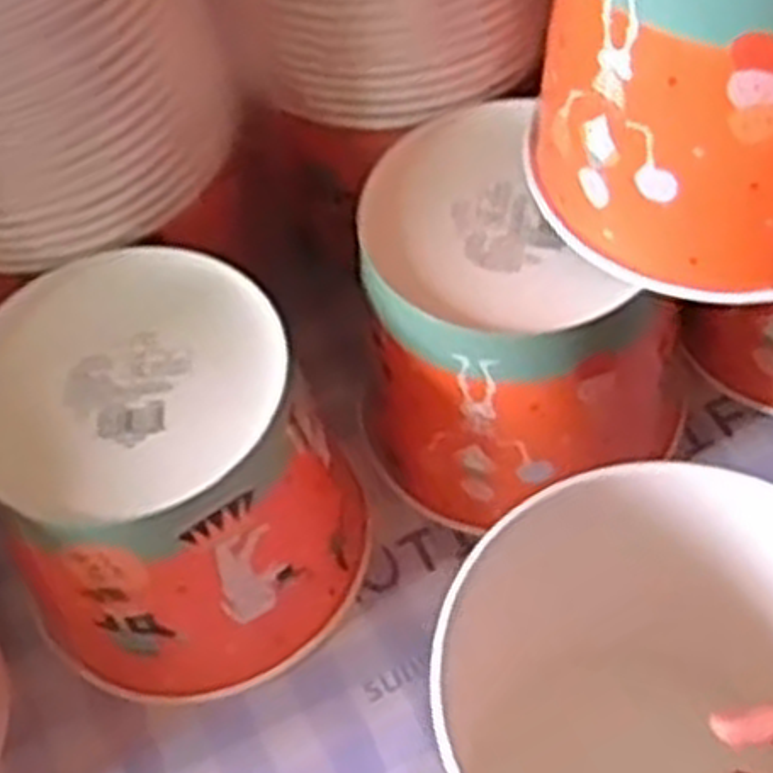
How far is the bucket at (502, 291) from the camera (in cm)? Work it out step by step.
Edges: (483, 104), (483, 533)
Real size ≈ 19.7 cm
Apparent size = 533 - 104 = 429 px
Focal length ≈ 1210 px
Depth = focal length × real size / apparent size = 1210 × 19.7 / 429 = 55.6 cm
